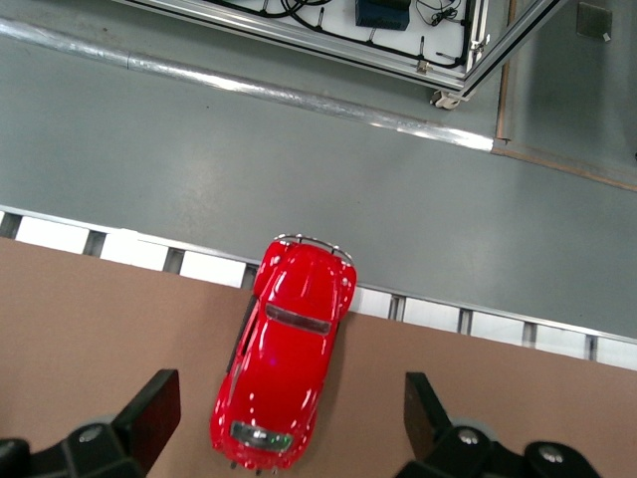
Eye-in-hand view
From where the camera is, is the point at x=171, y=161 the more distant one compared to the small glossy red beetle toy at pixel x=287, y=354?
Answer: yes
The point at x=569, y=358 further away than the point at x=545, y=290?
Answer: no
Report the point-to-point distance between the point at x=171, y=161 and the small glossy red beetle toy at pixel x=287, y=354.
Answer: The actual distance between the point at x=171, y=161 and the small glossy red beetle toy at pixel x=287, y=354 is close to 89.9 cm.
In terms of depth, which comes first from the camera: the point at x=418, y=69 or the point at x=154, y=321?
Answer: Checking the point at x=418, y=69 against the point at x=154, y=321, the one with less depth is the point at x=154, y=321.
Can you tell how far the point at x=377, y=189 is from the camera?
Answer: The point at x=377, y=189 appears at a camera distance of 101.8 cm.
